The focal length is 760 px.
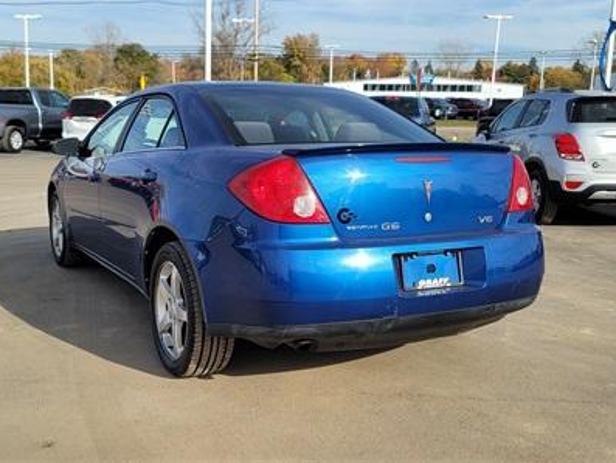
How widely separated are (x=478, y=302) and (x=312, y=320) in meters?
0.84

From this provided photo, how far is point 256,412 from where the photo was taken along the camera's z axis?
3517mm

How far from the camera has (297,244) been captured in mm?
3271

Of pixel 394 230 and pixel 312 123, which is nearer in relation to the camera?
pixel 394 230

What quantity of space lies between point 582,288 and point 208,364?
3533 millimetres

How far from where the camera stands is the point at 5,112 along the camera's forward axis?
21559 mm

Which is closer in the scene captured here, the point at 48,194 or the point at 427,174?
the point at 427,174

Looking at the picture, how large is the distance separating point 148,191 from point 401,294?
1.61 m

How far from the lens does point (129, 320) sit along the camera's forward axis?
193 inches

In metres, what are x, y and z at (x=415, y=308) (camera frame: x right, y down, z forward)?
(0.47, 0.34, 3.43)

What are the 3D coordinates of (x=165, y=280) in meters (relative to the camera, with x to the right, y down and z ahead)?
(-0.77, 0.26, 4.04)

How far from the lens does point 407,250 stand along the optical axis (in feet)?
11.2

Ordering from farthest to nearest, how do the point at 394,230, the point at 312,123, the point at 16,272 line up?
1. the point at 16,272
2. the point at 312,123
3. the point at 394,230

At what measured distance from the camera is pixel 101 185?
5.07 metres

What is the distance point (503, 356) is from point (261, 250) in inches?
72.8

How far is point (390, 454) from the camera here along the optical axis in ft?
10.4

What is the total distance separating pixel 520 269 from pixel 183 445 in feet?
5.92

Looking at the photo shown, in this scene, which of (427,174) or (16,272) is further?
(16,272)

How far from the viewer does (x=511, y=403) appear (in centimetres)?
373

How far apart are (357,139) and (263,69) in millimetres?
77397

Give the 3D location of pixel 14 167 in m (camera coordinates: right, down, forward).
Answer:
(-6.73, -1.48, 17.09)

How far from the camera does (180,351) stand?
388 centimetres

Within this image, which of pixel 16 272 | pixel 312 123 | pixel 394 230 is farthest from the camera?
pixel 16 272
